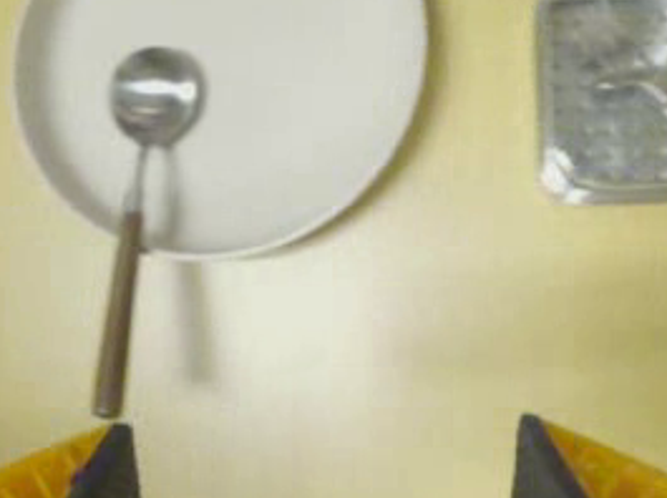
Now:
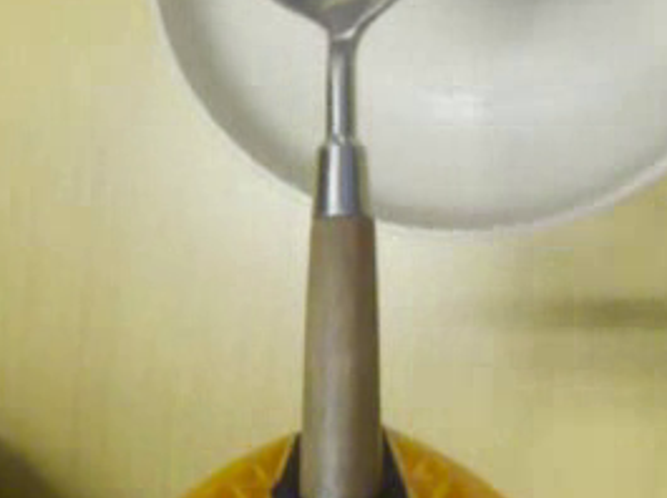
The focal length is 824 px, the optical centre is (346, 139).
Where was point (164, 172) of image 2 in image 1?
[25, 239]
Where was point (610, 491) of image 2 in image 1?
[369, 465]
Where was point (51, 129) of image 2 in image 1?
out of view
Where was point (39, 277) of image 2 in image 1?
out of view
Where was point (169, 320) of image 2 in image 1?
[32, 350]
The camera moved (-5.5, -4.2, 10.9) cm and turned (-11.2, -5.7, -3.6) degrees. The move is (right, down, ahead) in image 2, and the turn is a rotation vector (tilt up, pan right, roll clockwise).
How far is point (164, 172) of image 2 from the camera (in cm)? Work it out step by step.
Match in image 1: (25, 239)
Lens distortion: too large to triangulate
Depth ≈ 29.3 cm
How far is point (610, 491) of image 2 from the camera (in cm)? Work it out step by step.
Match in image 1: (369, 465)
Lens distortion: too large to triangulate
Depth ≈ 25.2 cm
